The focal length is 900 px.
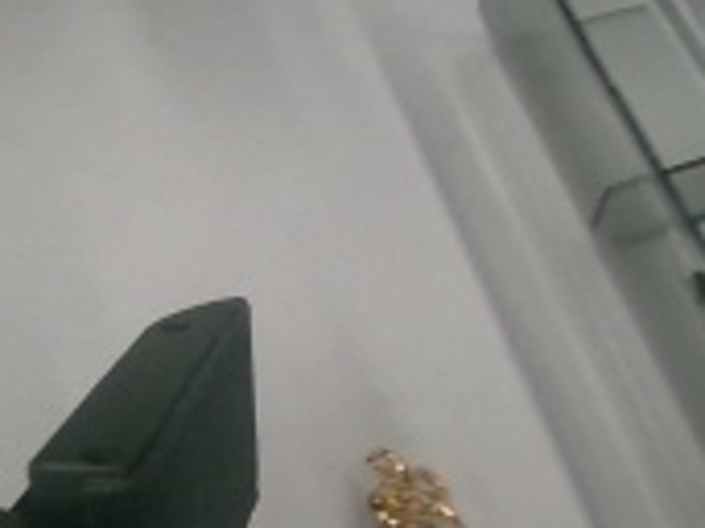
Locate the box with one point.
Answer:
(612, 39)

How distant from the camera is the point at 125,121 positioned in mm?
204

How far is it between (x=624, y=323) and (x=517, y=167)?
43mm

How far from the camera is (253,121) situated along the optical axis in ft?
0.668

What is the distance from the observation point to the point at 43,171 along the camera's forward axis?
0.197 meters

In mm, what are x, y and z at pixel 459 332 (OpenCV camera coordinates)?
(22, 14, 179)

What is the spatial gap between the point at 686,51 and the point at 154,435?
0.593 feet

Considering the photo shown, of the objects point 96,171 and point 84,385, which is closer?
point 84,385

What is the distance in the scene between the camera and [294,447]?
6.62 inches

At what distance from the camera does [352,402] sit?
0.172m

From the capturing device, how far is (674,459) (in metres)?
0.166

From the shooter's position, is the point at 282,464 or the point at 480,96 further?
the point at 480,96

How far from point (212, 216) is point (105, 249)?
2.3 cm

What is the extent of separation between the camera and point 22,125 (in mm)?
203

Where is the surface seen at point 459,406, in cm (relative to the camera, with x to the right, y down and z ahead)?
(2.1, 2.8, 17.2)

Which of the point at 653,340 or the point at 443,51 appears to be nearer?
the point at 653,340

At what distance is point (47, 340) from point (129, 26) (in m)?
0.080

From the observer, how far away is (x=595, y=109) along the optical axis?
159 mm
